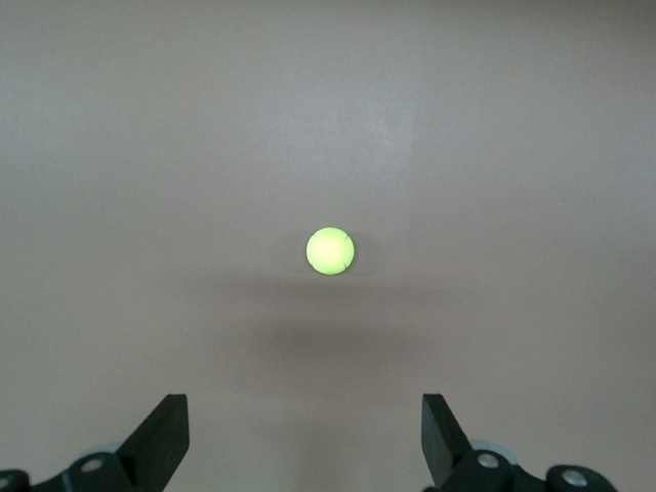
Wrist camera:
<question>What depth would a depth sensor at the camera report for the spot at pixel (227, 23)? No need to be exact.</question>
<answer>548 mm</answer>
<question>distance the spot at pixel (21, 38) and the spot at pixel (385, 301)
No need to be exact.</question>
<answer>645 mm</answer>
<question>Compute the depth of the spot at pixel (299, 247) in camera coordinates. No need to be exact.</question>
<answer>590 mm</answer>
<question>how far is it the spot at pixel (71, 222) to the spot at pixel (227, 23)
No need to be exact.</question>
<answer>374 mm</answer>
<question>What distance is the spot at pixel (71, 222) from the camera at? No need to be exact.</question>
<answer>596 mm</answer>
